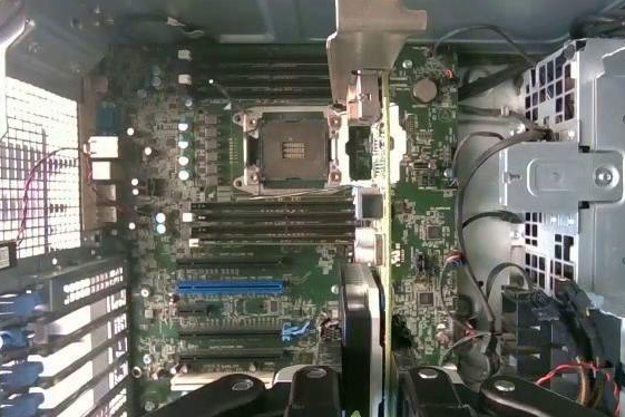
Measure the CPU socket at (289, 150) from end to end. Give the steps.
Real size ≈ 7.9 cm
Endpoints: (244, 150), (337, 150)
Size in pixels = 337 - 244 = 93 px
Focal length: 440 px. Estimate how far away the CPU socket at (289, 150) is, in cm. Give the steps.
Depth = focal length * real size / size in pixels = 440 * 7.9 / 93 = 37.4 cm
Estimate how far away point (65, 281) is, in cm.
28.4
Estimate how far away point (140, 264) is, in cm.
37.8
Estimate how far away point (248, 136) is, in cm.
37.5
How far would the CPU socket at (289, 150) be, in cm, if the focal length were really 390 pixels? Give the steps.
Depth = focal length * real size / size in pixels = 390 * 7.9 / 93 = 33.1 cm
